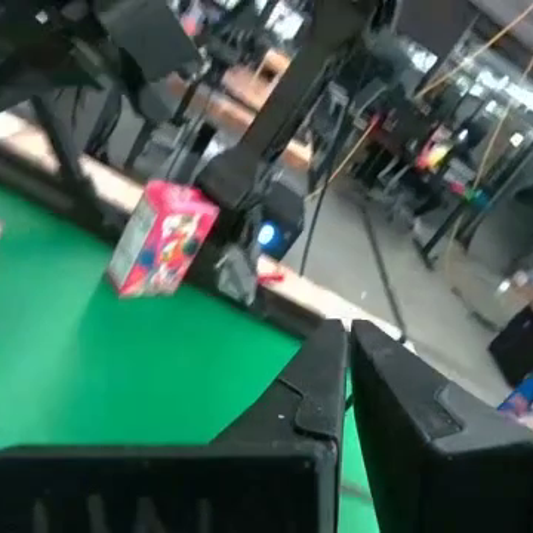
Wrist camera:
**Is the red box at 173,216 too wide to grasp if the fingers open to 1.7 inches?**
Yes

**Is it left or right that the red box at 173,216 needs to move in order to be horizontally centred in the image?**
Right

